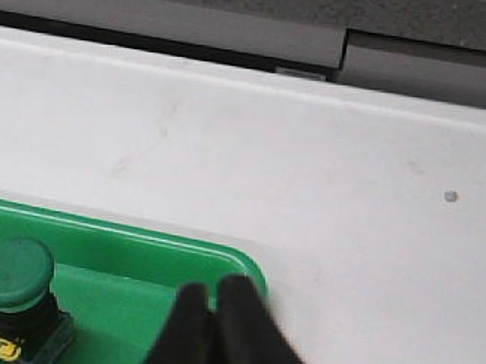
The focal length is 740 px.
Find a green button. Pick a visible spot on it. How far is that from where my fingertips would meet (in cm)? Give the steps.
Where the fingertips would meet: at (227, 337), depth ≈ 11.7 cm
Green button: at (11, 273), depth ≈ 34.0 cm
Forward = object depth - fingertip depth = 34.0 - 11.7 = 22.3 cm
Right of the fingertips ≈ -9.4 cm
Down from the fingertips ≈ 3.2 cm
Straight-line distance = √(forward² + right² + down²) = √(22.3² + (-9.4)² + 3.2²) = 24.4 cm
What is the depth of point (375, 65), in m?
0.555
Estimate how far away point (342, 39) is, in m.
0.547
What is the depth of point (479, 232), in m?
0.466
